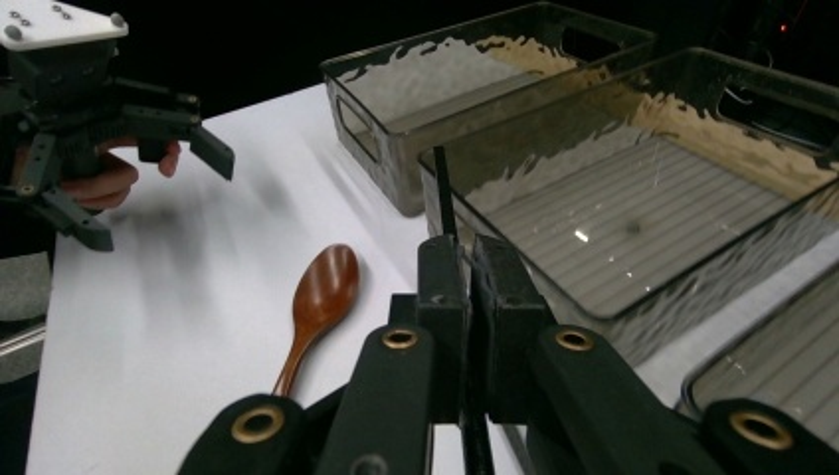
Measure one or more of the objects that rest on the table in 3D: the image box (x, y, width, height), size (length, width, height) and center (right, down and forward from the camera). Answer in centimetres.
brown wooden spoon: [273, 243, 87, 155], [9.9, 3.6, 2.2], [-6.6, 5.0, 26.8] cm

